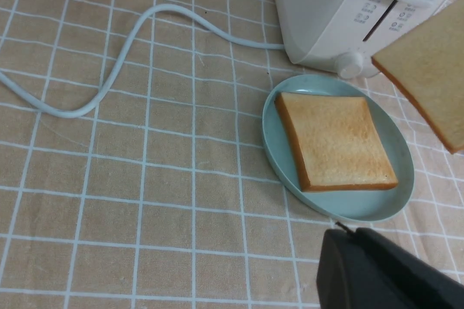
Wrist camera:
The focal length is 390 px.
dist the bread machine at 338,29 to the plate at 359,206 ... 18.5 centimeters
the plate span across ... 18.0 centimeters
